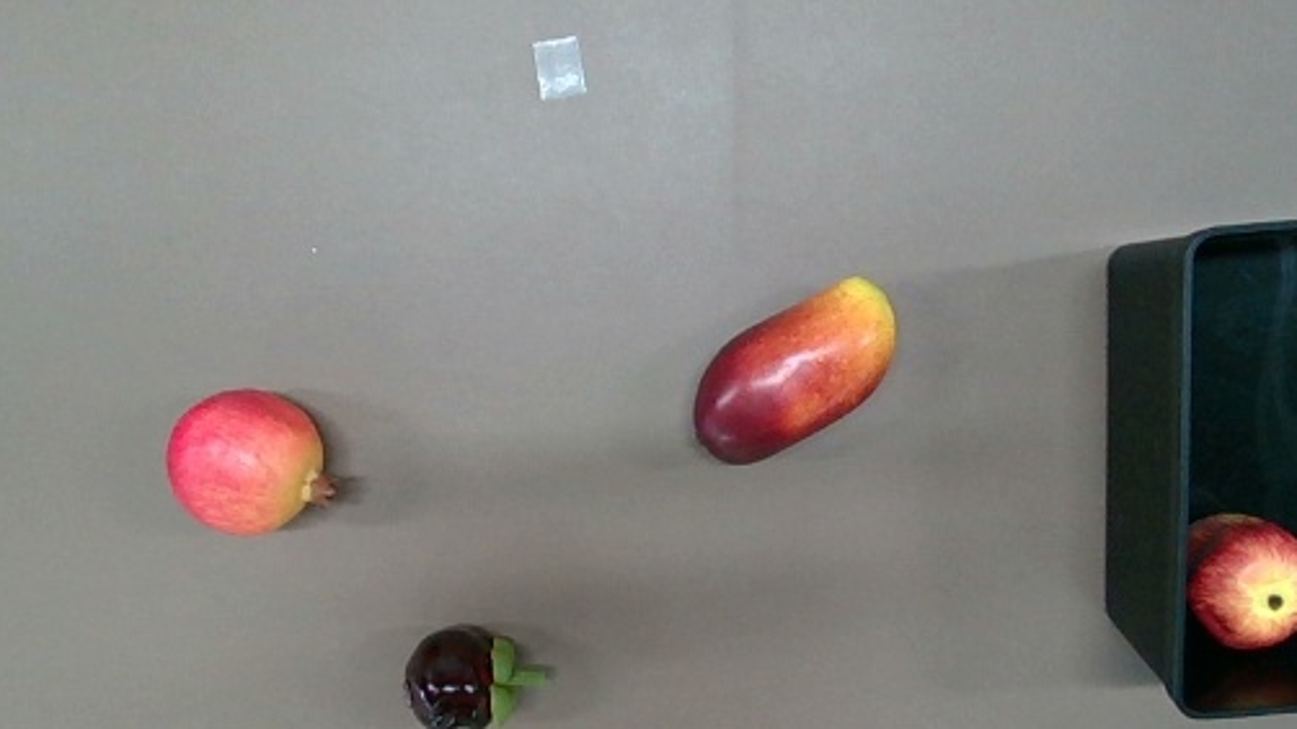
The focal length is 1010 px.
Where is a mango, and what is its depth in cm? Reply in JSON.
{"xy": [802, 365], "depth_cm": 50.1}
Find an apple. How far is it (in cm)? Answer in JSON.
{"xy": [1256, 577], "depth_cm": 51.6}
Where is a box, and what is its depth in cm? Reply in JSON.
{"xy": [1267, 339], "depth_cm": 55.3}
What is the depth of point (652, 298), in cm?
55.1
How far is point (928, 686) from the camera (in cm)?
59.7
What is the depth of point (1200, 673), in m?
0.522
